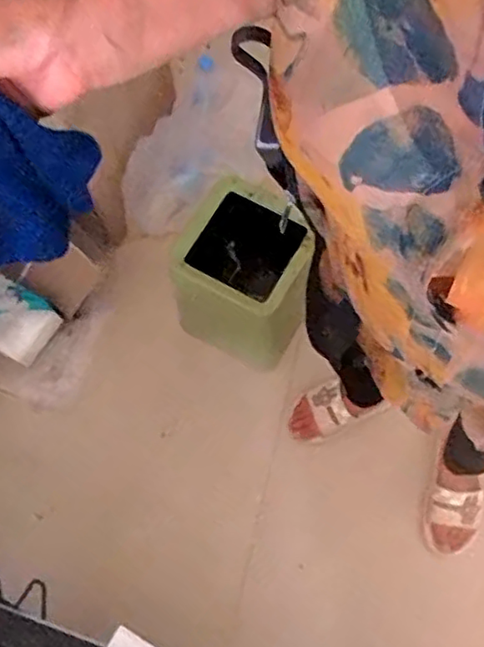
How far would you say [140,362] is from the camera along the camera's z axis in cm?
134.9

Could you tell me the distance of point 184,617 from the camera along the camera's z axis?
3.687 ft

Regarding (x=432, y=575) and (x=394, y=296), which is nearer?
(x=394, y=296)

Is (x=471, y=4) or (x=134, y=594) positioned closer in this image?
(x=471, y=4)

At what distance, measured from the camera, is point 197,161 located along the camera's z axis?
132.9 centimetres

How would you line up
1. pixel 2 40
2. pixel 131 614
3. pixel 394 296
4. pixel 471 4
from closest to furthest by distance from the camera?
pixel 471 4, pixel 394 296, pixel 2 40, pixel 131 614

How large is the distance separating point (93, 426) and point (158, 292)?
316 mm

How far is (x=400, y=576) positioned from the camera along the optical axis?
1158 millimetres

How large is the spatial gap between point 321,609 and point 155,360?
0.589 metres

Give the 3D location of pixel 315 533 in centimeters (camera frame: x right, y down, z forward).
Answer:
(13.9, 39.4, 117.8)

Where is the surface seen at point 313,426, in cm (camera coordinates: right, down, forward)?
(14.1, 20.3, 123.1)

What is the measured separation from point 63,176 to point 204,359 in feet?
3.026

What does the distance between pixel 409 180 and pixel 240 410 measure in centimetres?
109.1

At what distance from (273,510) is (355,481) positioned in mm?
170

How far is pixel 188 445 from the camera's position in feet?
4.273

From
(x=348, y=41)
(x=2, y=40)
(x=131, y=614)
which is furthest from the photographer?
(x=131, y=614)

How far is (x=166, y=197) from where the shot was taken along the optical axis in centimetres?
135.1

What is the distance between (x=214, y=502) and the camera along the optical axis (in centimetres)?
123.5

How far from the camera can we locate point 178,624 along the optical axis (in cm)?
111.9

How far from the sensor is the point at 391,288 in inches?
12.66

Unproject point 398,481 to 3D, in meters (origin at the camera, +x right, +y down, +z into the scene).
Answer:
(0.303, 0.306, 1.207)

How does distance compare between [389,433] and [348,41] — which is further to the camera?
[389,433]

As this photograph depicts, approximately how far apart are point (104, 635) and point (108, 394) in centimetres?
45.7
